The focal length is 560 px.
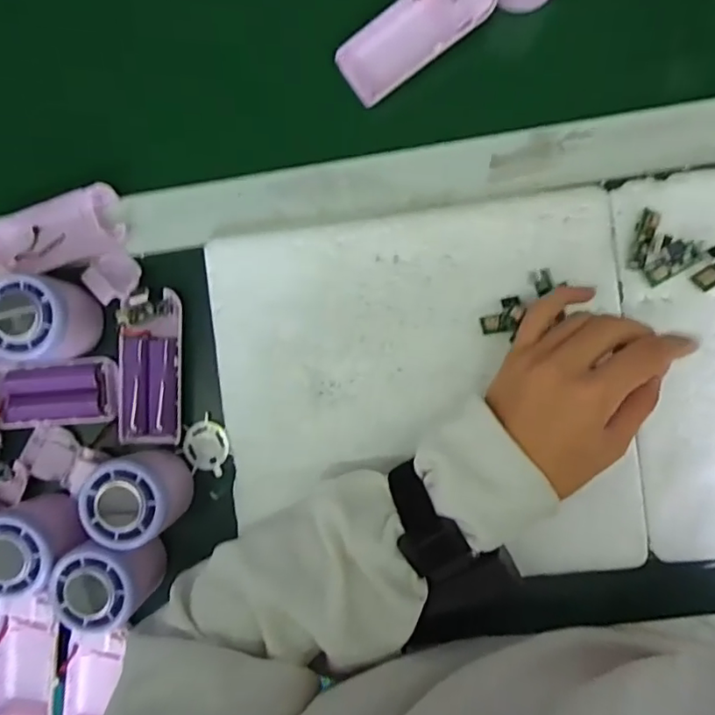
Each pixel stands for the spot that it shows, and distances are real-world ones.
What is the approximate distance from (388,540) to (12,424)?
0.914 feet

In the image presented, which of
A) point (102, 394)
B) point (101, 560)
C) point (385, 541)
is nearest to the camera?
point (385, 541)

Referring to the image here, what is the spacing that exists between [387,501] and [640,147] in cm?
28.6

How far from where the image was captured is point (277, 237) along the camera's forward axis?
385mm

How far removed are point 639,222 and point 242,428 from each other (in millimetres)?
295

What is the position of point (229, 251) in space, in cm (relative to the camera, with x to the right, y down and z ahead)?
(-8.8, -7.3, 38.9)

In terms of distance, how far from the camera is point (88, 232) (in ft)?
1.332

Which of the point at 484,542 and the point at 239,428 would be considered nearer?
the point at 484,542

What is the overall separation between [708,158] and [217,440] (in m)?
0.381

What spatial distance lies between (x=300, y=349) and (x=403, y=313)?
74 millimetres

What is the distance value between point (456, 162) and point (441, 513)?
0.233m

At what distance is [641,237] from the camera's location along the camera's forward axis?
1.176 ft

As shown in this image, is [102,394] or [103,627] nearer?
[103,627]

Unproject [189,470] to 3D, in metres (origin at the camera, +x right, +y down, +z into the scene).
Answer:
(-0.118, 0.080, 0.395)

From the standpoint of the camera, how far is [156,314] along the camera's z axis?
1.271ft

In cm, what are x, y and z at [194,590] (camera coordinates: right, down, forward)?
(-9.9, 14.2, 34.2)

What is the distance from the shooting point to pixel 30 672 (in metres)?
0.392

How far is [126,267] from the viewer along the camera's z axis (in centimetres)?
39.5

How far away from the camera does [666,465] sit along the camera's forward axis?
1.202 ft

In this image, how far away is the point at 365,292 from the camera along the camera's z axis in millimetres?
379

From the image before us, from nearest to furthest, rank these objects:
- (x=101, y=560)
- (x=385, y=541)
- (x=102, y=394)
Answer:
(x=385, y=541)
(x=101, y=560)
(x=102, y=394)

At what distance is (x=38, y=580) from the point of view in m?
0.352
